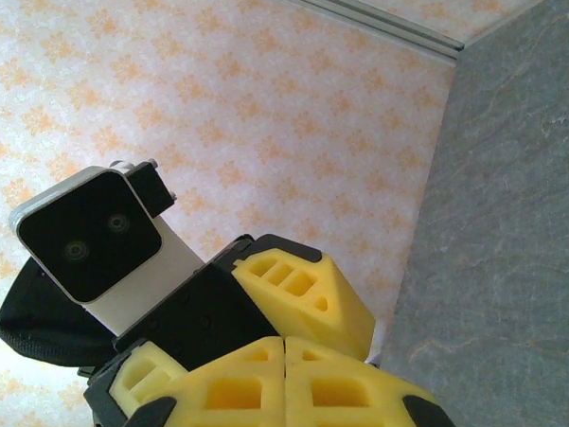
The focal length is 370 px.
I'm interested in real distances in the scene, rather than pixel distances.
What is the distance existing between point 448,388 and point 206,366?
61.5 cm

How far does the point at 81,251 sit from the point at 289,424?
11.7cm

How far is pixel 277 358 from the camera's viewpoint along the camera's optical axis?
7.8 centimetres

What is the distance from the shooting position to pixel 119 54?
2.350 ft

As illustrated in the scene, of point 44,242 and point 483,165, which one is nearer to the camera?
point 44,242

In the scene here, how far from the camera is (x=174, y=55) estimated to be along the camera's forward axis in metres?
0.735

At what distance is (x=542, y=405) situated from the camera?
16.55 inches

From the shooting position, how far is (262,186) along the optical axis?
2.542ft

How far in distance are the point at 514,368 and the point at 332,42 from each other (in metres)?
0.681

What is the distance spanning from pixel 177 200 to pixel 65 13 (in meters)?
0.406

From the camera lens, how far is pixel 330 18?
790mm

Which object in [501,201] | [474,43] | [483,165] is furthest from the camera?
[474,43]

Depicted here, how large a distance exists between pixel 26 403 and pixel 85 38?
709 millimetres

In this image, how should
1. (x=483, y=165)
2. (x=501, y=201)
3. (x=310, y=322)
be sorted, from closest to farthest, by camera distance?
(x=310, y=322) → (x=501, y=201) → (x=483, y=165)

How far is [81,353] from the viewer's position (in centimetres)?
21.7

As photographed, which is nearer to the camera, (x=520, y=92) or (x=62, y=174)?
(x=520, y=92)

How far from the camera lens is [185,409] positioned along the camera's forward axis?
6.1 centimetres

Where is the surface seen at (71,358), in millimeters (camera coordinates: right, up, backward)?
(-128, -87, -221)

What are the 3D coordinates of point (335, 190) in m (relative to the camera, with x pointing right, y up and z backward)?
(0.111, 0.049, -0.803)

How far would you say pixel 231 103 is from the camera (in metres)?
0.758

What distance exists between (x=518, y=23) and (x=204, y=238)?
691 millimetres

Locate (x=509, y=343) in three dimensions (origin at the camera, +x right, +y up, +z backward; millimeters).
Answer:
(299, -172, -484)

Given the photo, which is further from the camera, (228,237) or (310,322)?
(228,237)
